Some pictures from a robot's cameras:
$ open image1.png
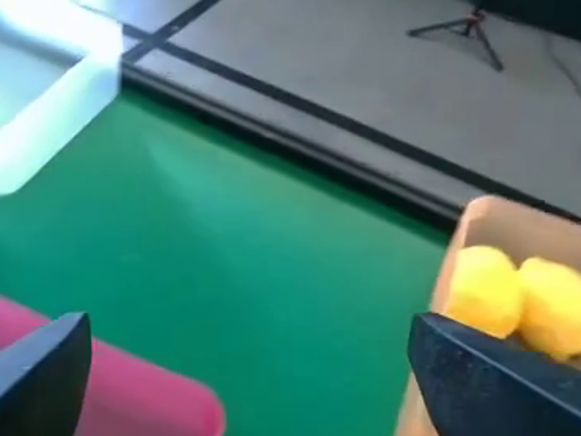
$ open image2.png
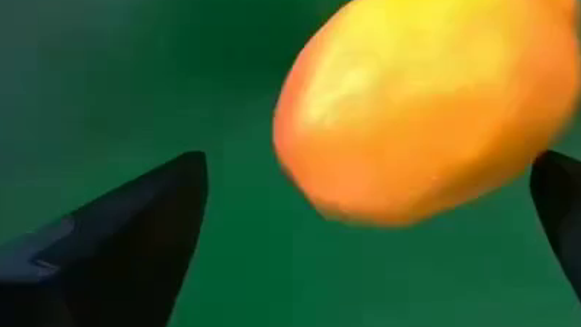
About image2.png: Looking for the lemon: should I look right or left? Right.
